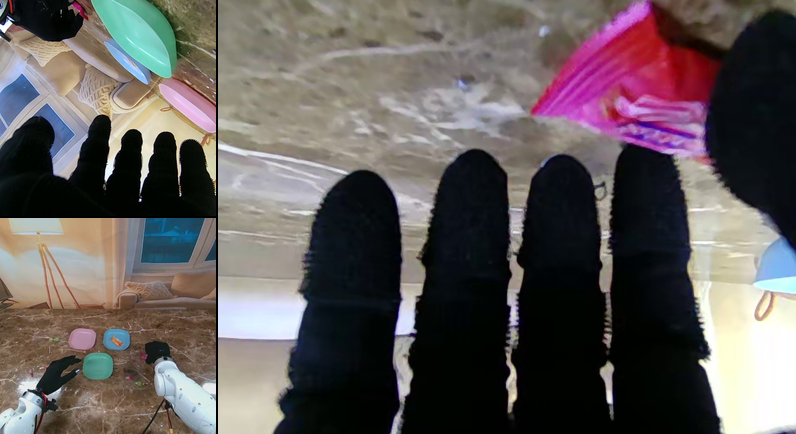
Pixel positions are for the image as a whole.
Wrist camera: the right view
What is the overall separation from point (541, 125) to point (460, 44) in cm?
3.7

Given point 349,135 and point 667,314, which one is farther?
point 349,135

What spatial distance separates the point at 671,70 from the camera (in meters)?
0.085

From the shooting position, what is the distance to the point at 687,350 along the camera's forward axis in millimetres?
100

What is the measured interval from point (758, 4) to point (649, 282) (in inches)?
2.27

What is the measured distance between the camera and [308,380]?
0.290 ft

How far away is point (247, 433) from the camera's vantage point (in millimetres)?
385

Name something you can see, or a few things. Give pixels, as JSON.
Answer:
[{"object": "wrapper", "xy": [636, 91]}]

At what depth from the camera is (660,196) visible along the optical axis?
112mm

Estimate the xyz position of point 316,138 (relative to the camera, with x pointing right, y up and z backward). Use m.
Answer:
(-0.060, 0.025, -0.154)

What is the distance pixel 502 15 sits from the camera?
0.289 feet

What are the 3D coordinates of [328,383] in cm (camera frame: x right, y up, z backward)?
(-3.3, -3.0, -8.7)

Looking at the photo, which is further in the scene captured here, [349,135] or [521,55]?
[349,135]

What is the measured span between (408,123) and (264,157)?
71 millimetres

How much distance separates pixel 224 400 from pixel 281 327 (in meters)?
0.071

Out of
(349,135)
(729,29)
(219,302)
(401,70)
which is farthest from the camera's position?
(219,302)

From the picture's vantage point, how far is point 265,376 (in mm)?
411

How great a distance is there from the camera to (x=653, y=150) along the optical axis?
0.376 feet
